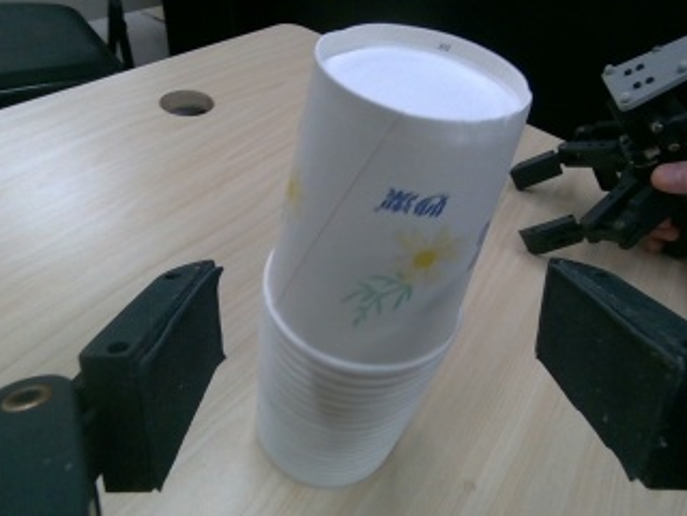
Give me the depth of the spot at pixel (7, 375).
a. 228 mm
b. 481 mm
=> a
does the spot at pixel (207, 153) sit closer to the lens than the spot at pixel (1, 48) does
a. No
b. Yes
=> b
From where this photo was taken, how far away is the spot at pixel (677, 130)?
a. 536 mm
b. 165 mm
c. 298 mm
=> c
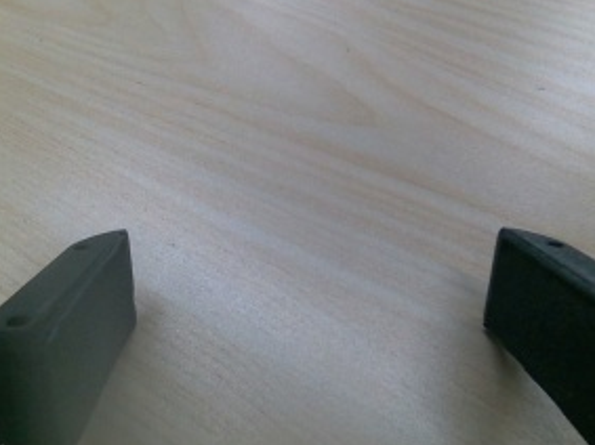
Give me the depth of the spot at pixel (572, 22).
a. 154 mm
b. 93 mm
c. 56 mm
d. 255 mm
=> a
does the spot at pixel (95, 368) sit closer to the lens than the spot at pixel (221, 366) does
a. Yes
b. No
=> a
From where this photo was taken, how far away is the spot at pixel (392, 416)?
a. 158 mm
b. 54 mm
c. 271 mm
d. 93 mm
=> d
